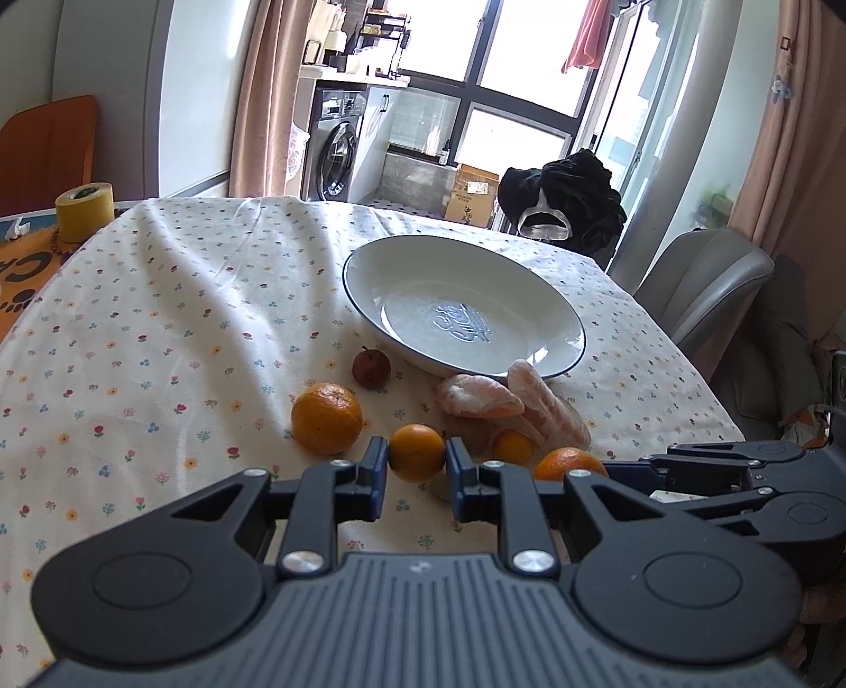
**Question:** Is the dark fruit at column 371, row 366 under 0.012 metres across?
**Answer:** no

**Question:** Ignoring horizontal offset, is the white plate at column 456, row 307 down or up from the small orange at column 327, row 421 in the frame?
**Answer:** up

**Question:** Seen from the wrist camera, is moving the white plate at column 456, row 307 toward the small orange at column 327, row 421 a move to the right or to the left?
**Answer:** left

